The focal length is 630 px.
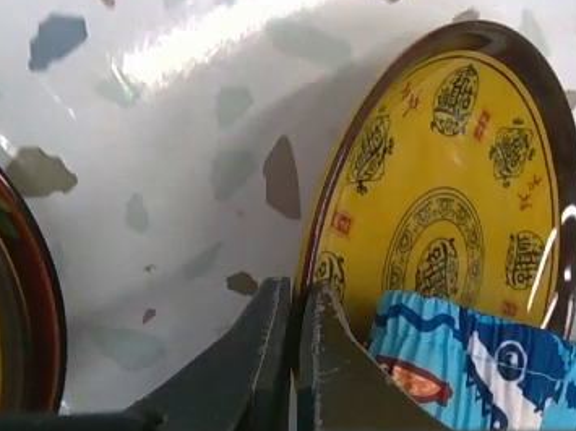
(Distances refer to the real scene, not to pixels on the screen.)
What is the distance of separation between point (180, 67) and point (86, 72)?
0.027m

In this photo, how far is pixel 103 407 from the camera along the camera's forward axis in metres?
0.199

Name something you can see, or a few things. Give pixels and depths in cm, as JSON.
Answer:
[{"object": "round yellow plate", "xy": [455, 187], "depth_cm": 20.7}]

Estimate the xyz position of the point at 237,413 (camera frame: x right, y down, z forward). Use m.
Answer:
(-0.006, 0.023, 0.076)

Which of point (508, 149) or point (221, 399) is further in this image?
point (508, 149)

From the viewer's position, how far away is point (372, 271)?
0.186 metres

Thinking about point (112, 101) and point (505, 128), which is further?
point (505, 128)

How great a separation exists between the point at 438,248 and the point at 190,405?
142 millimetres

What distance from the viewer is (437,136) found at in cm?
19.7

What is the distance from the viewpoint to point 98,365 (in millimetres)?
197

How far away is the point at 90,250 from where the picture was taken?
7.57 inches

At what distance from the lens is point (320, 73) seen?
208 millimetres

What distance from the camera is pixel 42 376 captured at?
0.173m

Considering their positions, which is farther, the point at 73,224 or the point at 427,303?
the point at 73,224

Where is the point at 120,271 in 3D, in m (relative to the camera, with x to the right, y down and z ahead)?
(-0.050, 0.017, 0.196)

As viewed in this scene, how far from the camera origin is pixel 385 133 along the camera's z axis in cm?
17.8

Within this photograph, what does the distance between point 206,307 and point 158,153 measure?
51 millimetres

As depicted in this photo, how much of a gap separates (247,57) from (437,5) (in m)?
0.072
